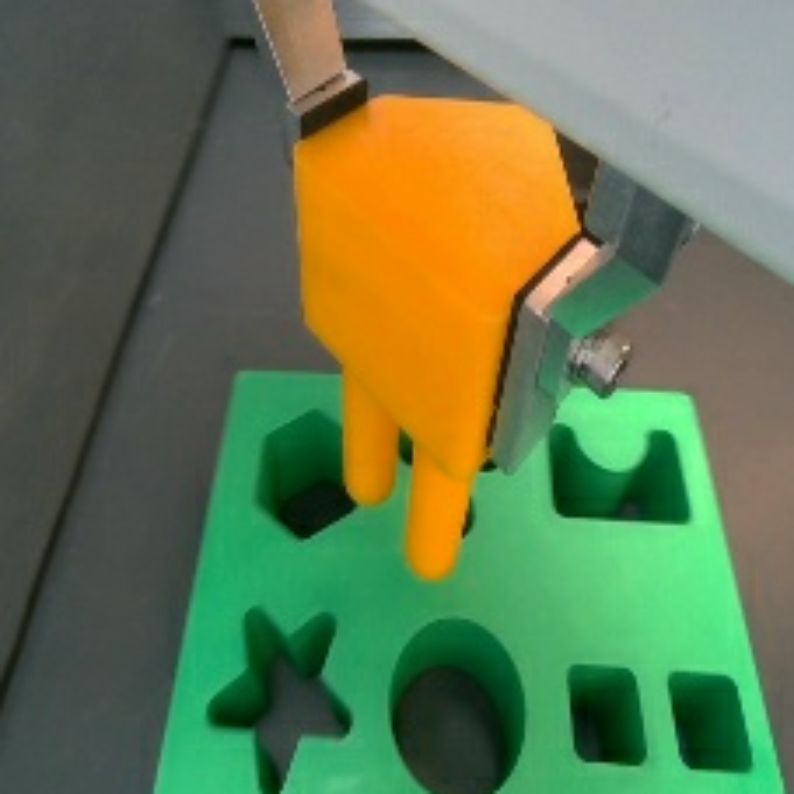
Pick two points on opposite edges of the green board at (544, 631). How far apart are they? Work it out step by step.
Physical span ≈ 22.8 cm
Edge pixels: (187, 631), (743, 631)
Span in pixels = 743 − 187 = 556 px
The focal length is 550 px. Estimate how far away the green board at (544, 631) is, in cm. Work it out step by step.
Depth = focal length × physical span ÷ span in pixels = 550 × 22.8 ÷ 556 = 22.6 cm
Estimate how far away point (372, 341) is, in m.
0.146
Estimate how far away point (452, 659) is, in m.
0.256
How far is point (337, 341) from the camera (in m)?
0.156
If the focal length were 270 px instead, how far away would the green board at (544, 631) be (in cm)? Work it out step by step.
Depth = focal length × physical span ÷ span in pixels = 270 × 22.8 ÷ 556 = 11.1 cm
